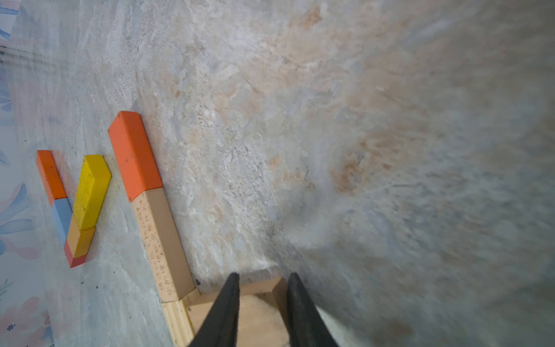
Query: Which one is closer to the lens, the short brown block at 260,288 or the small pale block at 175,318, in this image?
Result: The short brown block is closer to the camera.
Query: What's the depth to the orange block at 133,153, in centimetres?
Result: Maybe 14.3 cm.
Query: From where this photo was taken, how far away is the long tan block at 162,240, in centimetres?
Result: Depth: 13.7 cm.
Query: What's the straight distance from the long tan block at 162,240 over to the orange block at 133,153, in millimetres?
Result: ~63 mm
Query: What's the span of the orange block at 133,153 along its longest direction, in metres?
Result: It comes to about 0.060 m.
